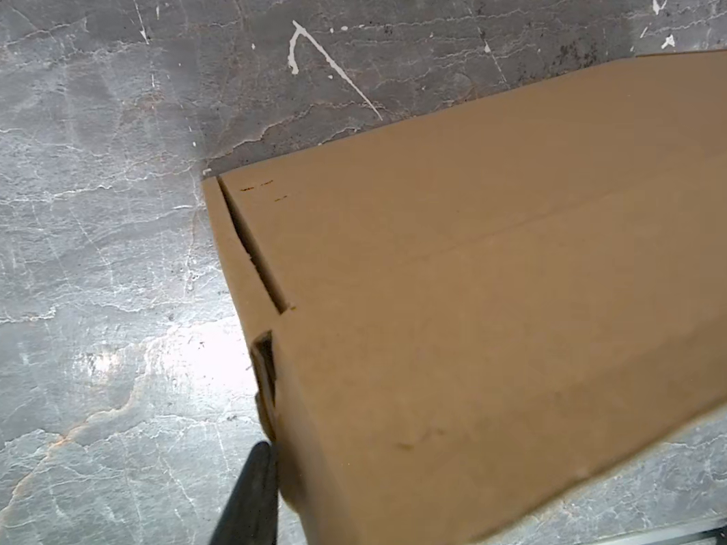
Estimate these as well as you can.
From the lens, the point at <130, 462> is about 10 inches away.
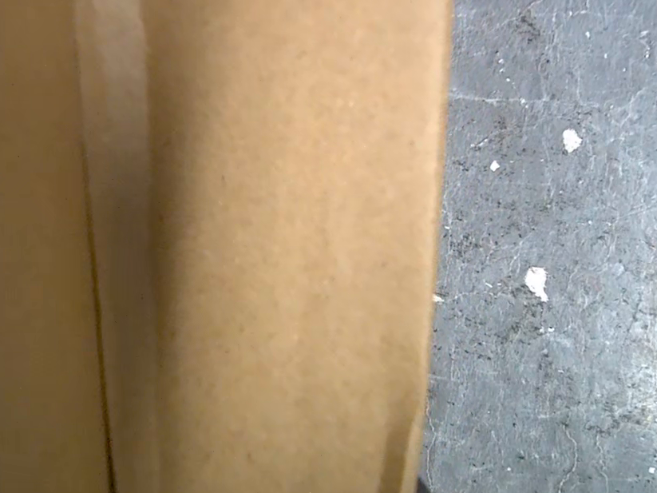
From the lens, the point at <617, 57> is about 8 inches away.
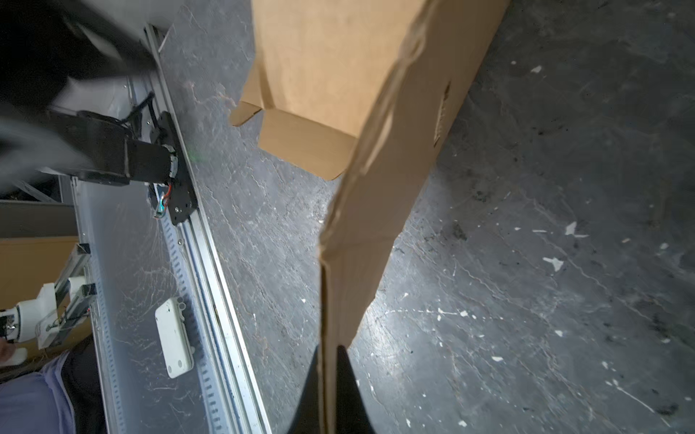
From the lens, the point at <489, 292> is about 8 inches away.
